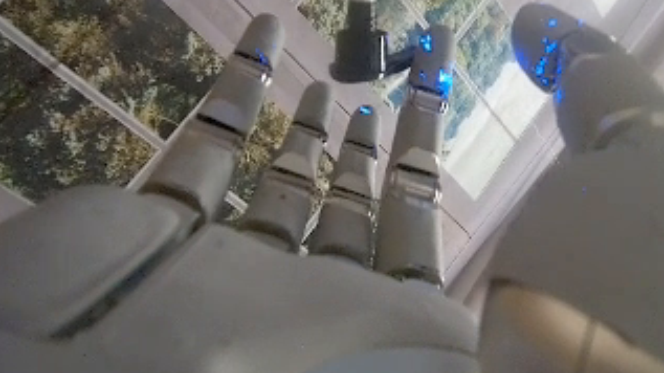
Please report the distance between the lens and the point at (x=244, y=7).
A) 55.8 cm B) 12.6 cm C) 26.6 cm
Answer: A) 55.8 cm
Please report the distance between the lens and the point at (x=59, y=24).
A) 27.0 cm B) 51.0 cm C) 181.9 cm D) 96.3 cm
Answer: B) 51.0 cm
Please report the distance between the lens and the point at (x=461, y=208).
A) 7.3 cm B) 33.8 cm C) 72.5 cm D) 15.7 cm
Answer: C) 72.5 cm
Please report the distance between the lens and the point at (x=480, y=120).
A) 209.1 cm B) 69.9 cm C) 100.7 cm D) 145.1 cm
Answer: B) 69.9 cm
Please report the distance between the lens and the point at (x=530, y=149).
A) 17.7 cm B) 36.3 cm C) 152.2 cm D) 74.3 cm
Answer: D) 74.3 cm
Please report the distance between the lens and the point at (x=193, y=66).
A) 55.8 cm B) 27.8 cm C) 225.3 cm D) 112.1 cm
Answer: A) 55.8 cm
